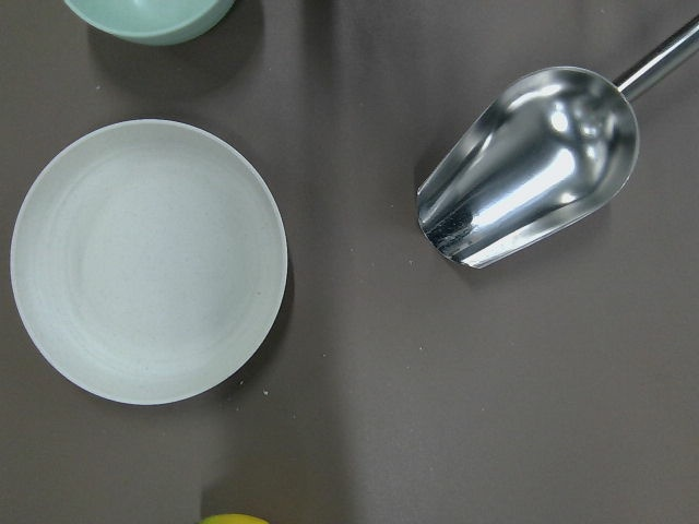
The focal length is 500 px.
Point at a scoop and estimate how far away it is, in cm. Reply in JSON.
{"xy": [549, 153], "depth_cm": 34.0}
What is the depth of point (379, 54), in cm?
37.3
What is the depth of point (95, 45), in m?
0.386
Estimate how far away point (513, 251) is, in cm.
34.7
